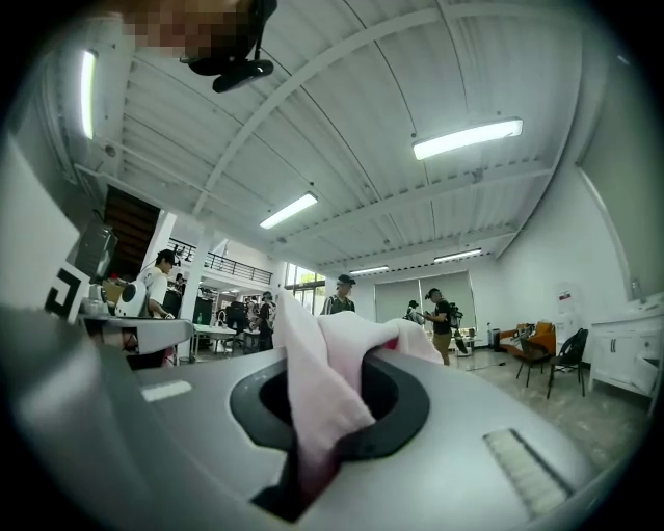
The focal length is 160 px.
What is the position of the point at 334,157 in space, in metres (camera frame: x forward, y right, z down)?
(1.566, 0.019, -1.227)

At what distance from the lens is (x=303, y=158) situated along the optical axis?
1.58 m

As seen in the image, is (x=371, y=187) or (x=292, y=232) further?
(x=292, y=232)

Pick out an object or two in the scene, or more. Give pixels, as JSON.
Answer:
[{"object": "cloth", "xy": [323, 395]}]

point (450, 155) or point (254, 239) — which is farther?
point (254, 239)

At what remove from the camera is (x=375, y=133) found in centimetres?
125.5

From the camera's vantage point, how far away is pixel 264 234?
325.9cm

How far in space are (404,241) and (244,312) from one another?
3.99 metres

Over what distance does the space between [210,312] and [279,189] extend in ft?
8.46

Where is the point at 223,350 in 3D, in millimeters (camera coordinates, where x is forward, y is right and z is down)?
(2503, -2109, 1665)

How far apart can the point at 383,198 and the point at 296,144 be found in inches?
55.20

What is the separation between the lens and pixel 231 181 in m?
1.83

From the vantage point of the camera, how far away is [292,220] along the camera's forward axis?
2781 millimetres

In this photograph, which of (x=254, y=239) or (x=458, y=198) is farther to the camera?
(x=254, y=239)

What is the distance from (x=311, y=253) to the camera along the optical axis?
4126 mm

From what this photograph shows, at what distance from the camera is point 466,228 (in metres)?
2.55

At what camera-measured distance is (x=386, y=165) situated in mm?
1614

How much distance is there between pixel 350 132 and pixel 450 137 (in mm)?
932
